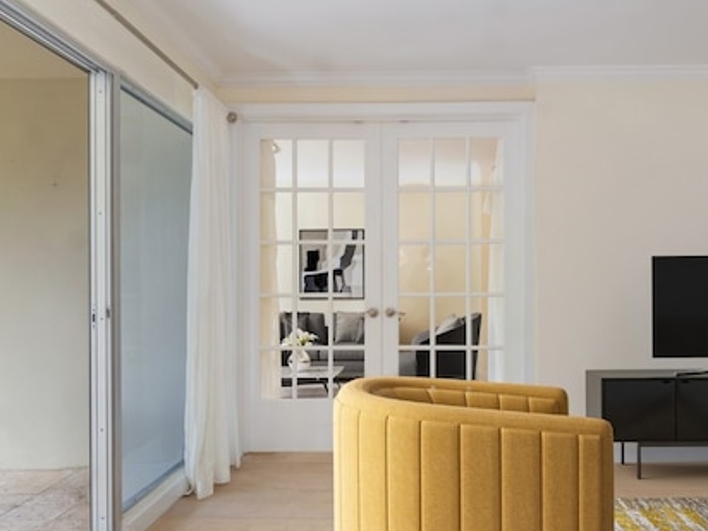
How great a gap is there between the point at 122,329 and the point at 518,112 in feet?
9.33

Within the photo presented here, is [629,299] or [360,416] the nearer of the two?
[360,416]

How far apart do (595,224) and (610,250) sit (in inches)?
7.6

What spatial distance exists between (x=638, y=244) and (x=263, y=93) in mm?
2650

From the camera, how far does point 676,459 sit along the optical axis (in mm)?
4570

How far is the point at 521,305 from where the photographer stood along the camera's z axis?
476cm

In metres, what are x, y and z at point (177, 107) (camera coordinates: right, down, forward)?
(-0.98, -0.88, 4.11)

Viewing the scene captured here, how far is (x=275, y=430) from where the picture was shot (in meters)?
4.99

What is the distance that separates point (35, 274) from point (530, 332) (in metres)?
2.93

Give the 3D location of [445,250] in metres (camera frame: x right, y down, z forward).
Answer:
(0.63, -0.10, 4.91)

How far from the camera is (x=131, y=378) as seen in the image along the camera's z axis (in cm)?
353

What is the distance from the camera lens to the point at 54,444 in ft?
11.9

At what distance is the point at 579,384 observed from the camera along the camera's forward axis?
4.57 metres

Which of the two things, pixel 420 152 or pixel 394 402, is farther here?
pixel 420 152

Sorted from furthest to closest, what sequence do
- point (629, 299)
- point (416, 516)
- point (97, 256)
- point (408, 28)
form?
point (629, 299) → point (408, 28) → point (97, 256) → point (416, 516)

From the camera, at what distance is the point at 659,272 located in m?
4.26

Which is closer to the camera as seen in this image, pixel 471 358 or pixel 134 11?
pixel 134 11

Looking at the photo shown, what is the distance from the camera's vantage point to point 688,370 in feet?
14.5

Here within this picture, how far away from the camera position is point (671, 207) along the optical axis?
4578 millimetres

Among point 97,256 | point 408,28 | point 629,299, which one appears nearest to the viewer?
point 97,256

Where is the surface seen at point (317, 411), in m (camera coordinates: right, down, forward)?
(-0.25, 1.01, 4.98)

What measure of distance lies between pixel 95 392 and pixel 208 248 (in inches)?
44.0

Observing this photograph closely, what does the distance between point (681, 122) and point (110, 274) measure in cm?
358
